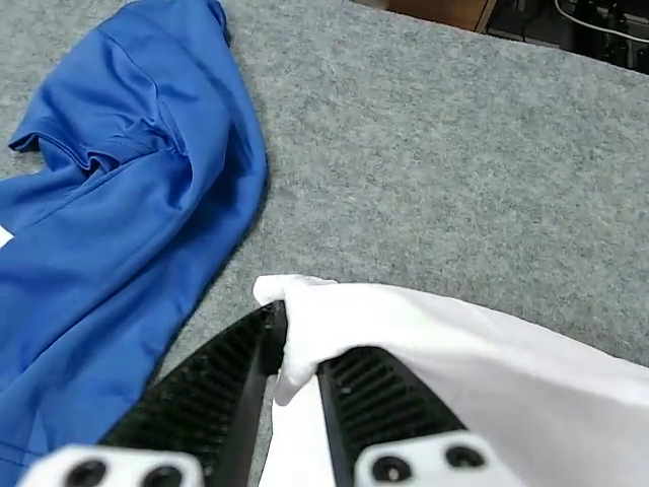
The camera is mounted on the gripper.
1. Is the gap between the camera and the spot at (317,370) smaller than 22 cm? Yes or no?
Yes.
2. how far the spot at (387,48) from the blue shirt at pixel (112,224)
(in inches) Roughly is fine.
Roughly 9 in in a straight line.
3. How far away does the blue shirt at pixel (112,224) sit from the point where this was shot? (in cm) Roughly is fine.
The blue shirt at pixel (112,224) sits about 26 cm away.
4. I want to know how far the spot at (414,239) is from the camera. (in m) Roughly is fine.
Its depth is about 0.28 m.
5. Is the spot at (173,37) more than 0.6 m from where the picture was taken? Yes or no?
No.
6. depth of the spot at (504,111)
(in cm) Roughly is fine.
About 31 cm.
